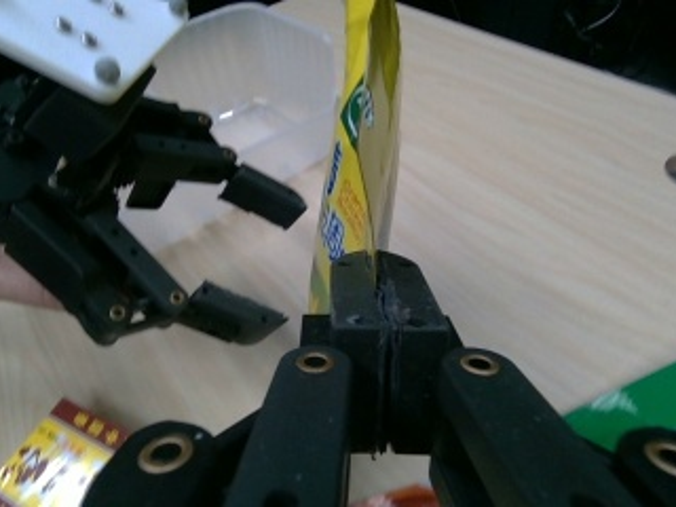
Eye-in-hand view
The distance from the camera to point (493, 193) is 345 millimetres.
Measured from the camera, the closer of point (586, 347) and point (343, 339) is point (343, 339).
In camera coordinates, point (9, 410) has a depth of 264 millimetres.
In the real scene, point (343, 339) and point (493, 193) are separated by 299 millimetres, point to point.
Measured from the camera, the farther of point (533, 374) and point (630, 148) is point (630, 148).
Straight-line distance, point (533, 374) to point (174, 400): 199 millimetres.
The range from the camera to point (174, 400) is 258 millimetres.
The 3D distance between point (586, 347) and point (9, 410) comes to 334 millimetres.
